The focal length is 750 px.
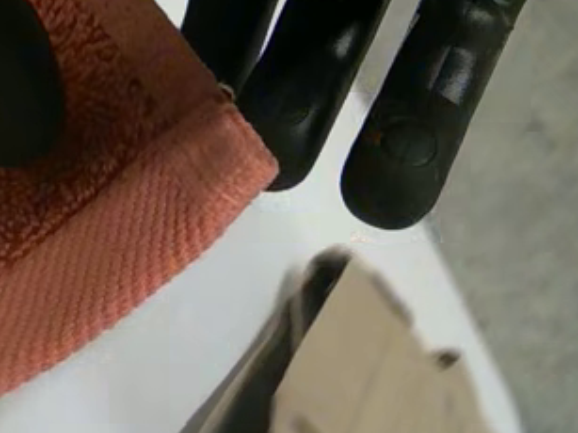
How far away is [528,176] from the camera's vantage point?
603 mm

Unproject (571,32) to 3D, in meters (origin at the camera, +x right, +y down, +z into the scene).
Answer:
(0.197, -0.131, 0.563)

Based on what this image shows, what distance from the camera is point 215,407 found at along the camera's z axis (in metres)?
0.303

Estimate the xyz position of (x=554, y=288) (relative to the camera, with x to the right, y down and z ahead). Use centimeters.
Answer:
(20.4, 5.7, 62.2)

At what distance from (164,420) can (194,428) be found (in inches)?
0.69

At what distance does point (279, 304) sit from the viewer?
0.380 m

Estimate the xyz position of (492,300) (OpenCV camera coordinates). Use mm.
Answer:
(162, 68, 643)

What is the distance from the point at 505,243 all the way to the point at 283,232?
0.275 meters

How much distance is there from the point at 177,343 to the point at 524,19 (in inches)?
15.62

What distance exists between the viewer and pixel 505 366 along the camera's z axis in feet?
2.154

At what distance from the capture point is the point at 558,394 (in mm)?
647

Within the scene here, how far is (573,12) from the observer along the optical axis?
0.558m

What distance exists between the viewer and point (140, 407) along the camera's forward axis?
26.5cm

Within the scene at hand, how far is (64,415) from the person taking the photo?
0.234 m

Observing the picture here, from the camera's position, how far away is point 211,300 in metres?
0.329
